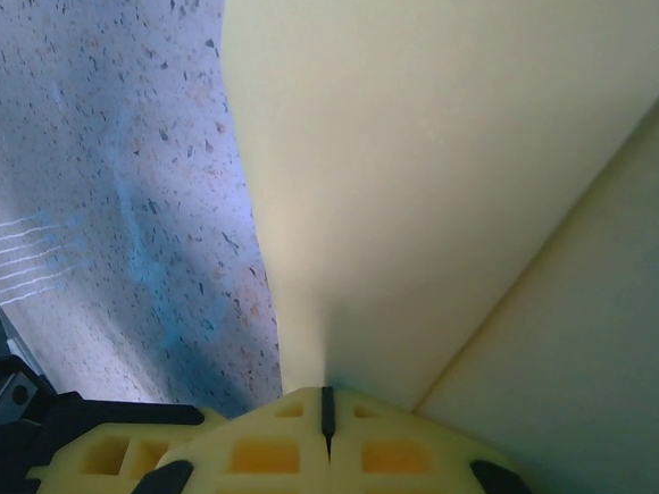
In camera coordinates, the point at x=65, y=84 has a depth of 15.2 cm.
The nearer to the camera, of the point at x=66, y=454 and the point at x=618, y=430, is the point at x=618, y=430.
The depth of the point at x=201, y=194 is 10.8 cm.
